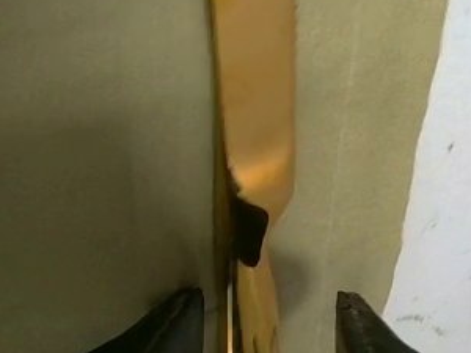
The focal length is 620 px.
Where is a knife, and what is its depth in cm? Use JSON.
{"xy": [255, 88], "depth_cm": 12.2}
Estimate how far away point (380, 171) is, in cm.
15.7
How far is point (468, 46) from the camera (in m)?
0.156
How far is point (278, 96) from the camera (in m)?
0.126
